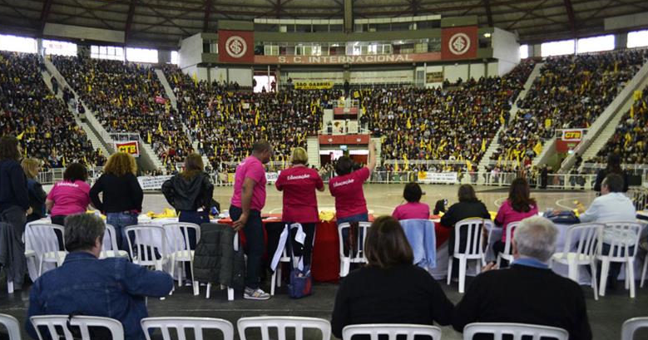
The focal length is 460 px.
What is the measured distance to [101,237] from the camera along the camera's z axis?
8.66ft

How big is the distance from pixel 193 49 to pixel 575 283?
39.4m

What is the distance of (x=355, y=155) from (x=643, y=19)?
2341cm

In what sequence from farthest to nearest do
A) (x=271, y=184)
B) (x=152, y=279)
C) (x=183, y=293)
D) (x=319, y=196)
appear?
(x=271, y=184)
(x=319, y=196)
(x=183, y=293)
(x=152, y=279)

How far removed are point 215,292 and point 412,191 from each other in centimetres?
261

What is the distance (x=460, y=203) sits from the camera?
17.8 feet

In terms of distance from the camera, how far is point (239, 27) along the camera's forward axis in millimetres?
37480

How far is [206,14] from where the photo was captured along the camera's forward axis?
122ft

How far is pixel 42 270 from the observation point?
5474mm

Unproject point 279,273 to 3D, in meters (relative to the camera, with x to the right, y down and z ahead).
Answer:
(-0.55, 1.27, 5.63)

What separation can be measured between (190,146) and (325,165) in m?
8.36

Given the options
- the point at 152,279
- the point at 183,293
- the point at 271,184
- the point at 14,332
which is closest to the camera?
the point at 14,332

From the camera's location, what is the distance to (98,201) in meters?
5.49

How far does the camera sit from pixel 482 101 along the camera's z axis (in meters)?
32.4

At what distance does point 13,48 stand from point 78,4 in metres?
6.10

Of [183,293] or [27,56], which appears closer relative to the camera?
[183,293]

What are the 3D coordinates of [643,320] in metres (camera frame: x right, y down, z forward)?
(1.43, 0.67, 2.07)

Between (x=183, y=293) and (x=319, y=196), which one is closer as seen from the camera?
(x=183, y=293)

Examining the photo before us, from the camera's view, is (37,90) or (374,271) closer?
(374,271)

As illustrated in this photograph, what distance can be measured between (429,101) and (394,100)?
101 inches

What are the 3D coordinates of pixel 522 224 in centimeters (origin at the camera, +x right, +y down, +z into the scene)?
(109, 30, 254)

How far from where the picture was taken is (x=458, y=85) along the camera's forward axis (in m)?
36.8

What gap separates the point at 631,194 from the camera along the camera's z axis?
12573 millimetres
